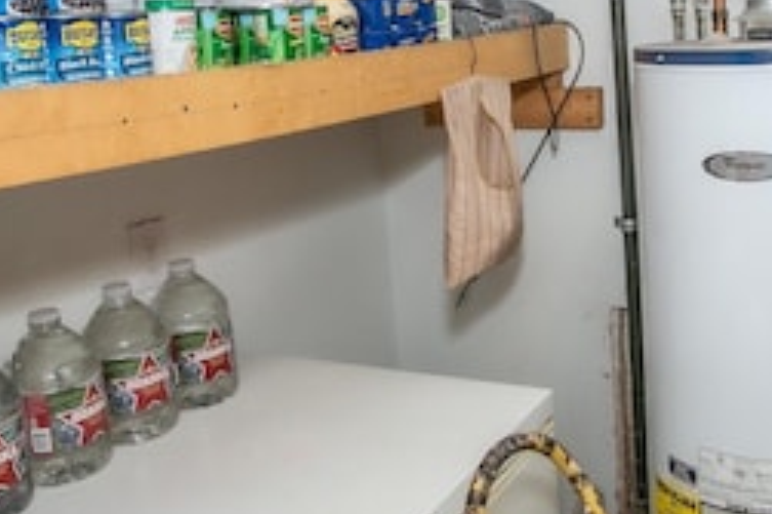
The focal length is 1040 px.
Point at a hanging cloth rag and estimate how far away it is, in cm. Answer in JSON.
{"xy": [481, 180], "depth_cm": 196.4}
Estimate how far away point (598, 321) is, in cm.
230.7
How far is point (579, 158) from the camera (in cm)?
228.1
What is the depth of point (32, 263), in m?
1.664
